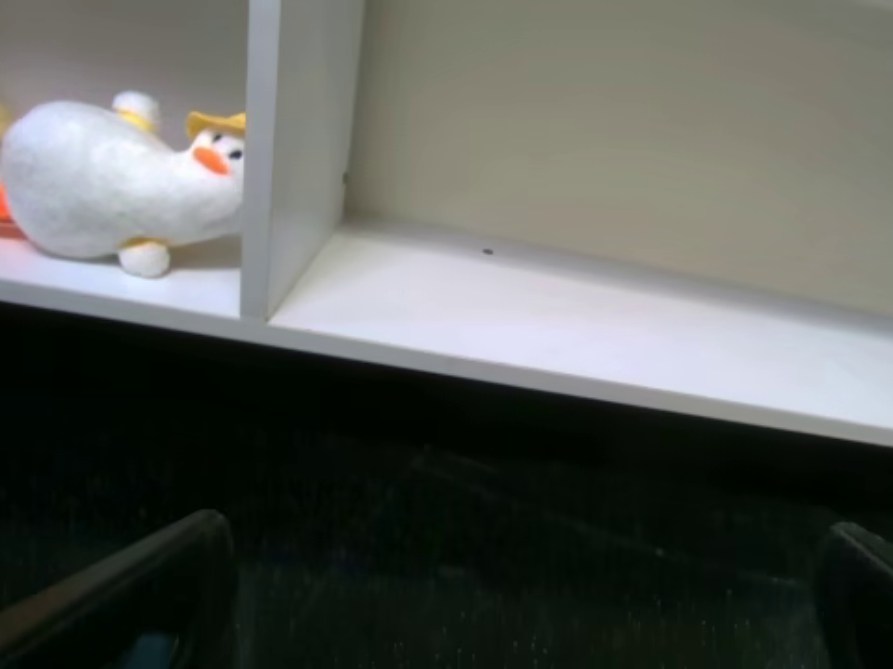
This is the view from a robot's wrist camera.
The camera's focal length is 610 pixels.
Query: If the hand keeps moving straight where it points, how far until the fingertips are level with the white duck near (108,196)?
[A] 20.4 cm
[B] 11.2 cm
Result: A
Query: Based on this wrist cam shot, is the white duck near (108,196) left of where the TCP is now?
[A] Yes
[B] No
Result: A
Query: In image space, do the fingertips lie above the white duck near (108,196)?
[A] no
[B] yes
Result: A
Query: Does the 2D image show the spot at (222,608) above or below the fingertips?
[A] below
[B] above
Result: A
